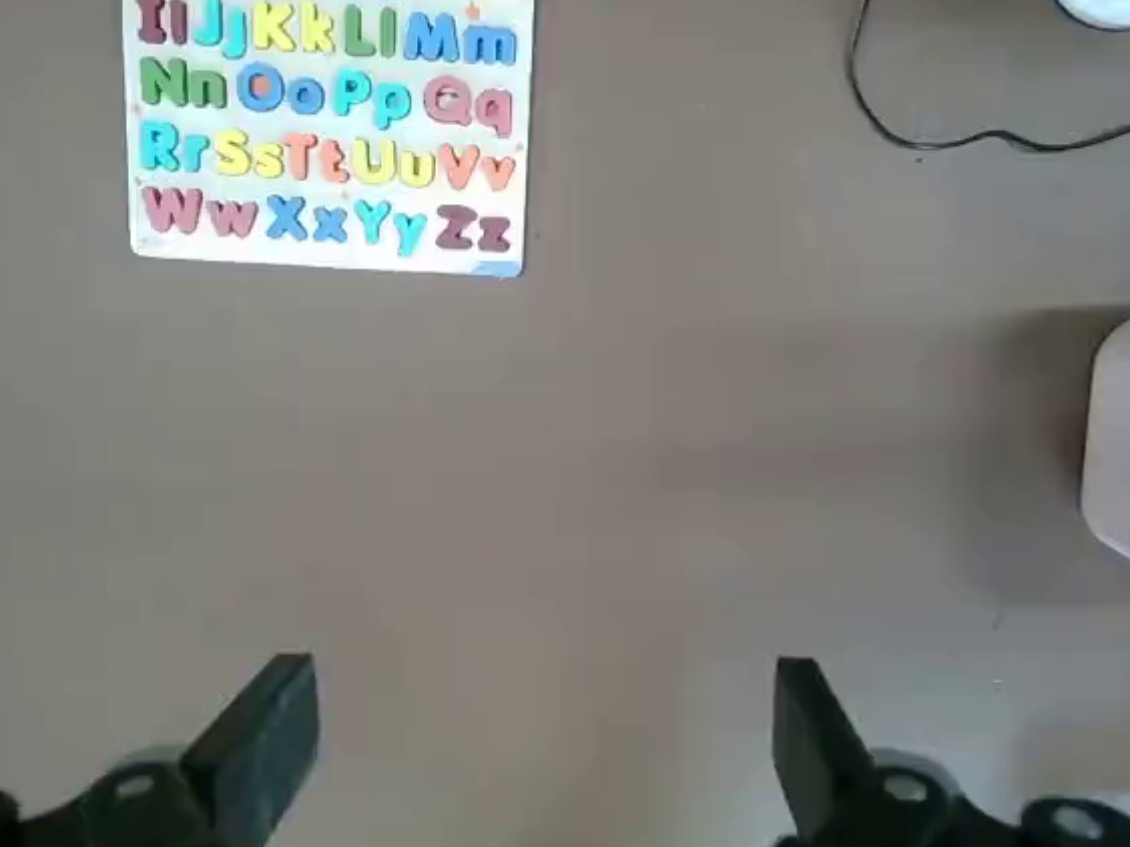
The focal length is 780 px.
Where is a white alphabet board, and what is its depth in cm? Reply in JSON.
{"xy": [330, 105], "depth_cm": 57.9}
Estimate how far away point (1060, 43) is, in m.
0.585
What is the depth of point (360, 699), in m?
0.673
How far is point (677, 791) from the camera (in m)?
0.697
